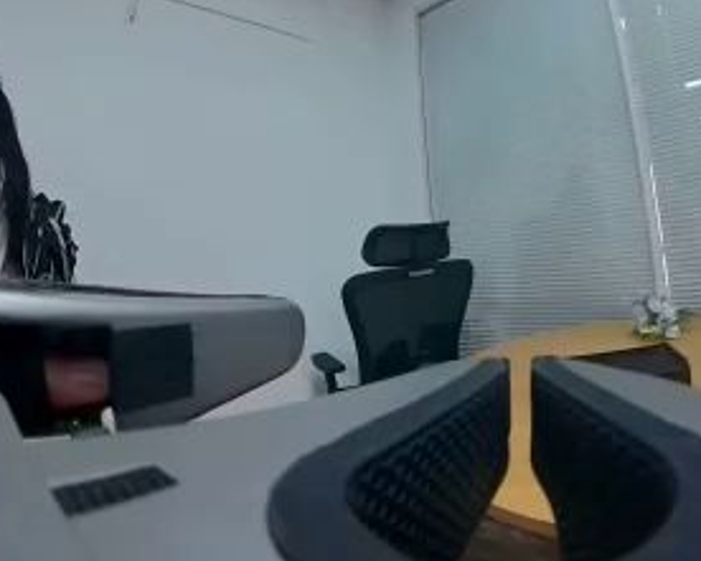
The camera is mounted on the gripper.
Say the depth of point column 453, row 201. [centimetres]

167.9

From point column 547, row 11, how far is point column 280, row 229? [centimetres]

141.2

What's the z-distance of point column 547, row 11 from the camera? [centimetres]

113.6

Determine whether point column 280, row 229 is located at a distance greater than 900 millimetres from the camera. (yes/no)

yes

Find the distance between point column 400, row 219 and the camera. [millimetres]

1886

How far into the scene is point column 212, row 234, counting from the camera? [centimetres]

150.6

